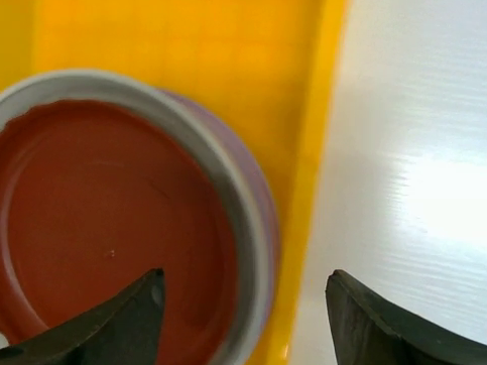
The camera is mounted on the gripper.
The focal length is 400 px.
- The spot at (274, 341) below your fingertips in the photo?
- Yes.
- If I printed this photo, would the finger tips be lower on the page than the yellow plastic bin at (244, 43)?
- Yes.
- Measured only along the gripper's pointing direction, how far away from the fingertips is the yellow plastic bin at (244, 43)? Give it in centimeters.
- Along where the gripper points, the separation between its tips and the yellow plastic bin at (244, 43) is 17.3 centimeters.
